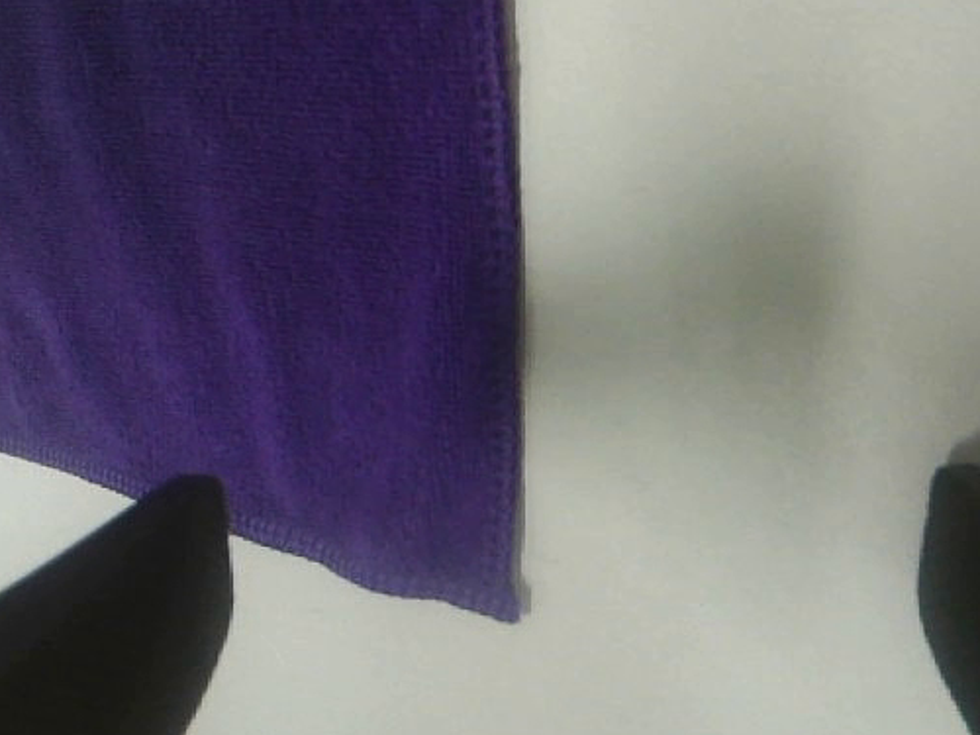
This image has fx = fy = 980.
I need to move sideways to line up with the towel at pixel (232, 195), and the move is 5 centimeters to the left.
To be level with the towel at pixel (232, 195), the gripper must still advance 5 centimeters.
